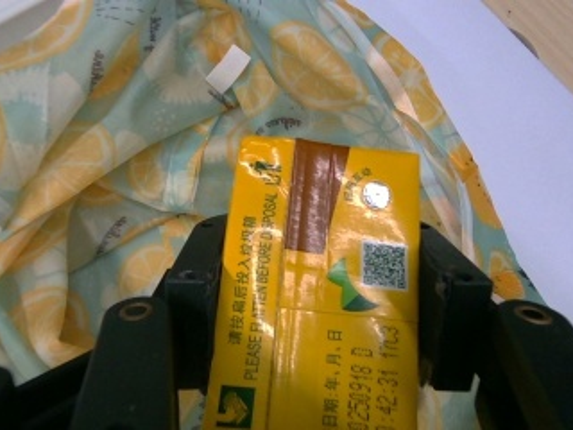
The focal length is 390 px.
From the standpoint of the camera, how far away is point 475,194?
0.186m

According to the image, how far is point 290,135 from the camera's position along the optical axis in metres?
0.181

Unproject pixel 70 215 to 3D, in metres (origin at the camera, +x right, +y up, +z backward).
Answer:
(-0.098, 0.000, -0.172)

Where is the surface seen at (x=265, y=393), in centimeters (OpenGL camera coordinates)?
(-0.4, -3.5, -7.5)

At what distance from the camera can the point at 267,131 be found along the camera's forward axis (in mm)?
175

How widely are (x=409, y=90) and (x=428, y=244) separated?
0.422ft

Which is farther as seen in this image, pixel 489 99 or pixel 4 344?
pixel 489 99

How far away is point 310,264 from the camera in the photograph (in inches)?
3.30

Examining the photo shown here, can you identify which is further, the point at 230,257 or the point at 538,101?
the point at 538,101

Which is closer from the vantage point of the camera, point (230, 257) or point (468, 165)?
point (230, 257)

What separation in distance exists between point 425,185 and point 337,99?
59mm

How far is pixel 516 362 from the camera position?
60 mm

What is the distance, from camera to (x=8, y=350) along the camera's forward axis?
12.6cm

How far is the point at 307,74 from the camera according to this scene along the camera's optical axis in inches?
7.06

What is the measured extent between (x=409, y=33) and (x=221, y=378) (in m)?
0.240

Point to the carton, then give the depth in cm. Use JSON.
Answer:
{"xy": [323, 260], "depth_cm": 8.4}

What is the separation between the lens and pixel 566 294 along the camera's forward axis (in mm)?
221

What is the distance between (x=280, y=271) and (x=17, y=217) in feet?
0.363
